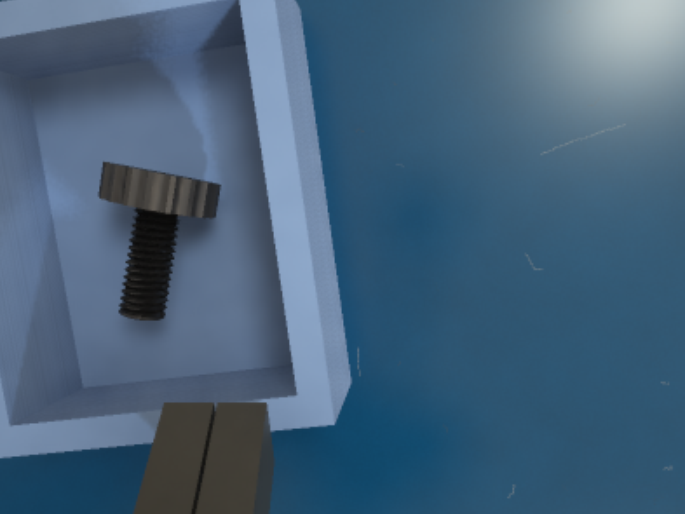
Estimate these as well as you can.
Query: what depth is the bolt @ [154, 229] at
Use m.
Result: 0.154
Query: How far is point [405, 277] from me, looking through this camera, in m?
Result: 0.168
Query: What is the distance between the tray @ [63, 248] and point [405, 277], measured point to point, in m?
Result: 0.099
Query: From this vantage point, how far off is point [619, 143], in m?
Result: 0.158
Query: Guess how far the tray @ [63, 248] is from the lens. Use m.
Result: 0.177
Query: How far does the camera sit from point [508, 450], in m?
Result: 0.168
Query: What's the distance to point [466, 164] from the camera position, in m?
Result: 0.164
